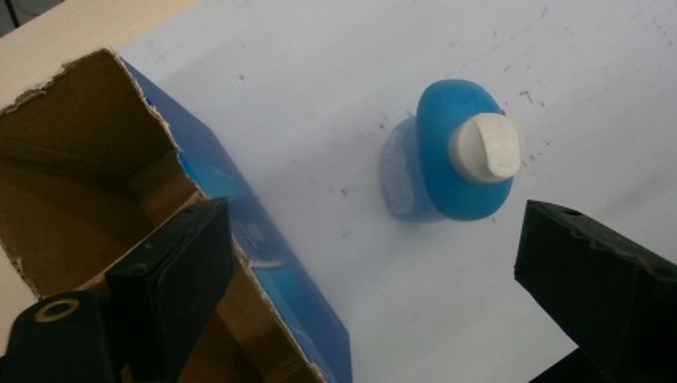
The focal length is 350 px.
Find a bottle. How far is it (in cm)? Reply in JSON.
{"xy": [455, 150], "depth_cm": 16.3}
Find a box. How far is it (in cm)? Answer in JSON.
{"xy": [102, 184], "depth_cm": 29.2}
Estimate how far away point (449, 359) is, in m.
0.341
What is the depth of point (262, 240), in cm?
24.7
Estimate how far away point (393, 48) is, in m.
0.355
